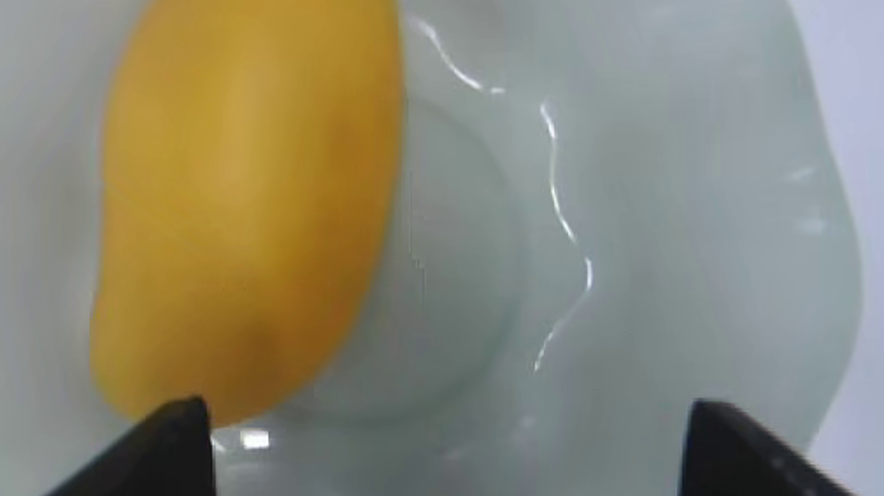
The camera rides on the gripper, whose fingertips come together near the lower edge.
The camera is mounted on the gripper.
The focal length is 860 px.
how far ahead along the gripper direction is the mango
[cm]
6.7cm

Relative to where the hand is now, is the mango left or right?
Left

The mango - up or down from the gripper axis in the wrist image?
Up

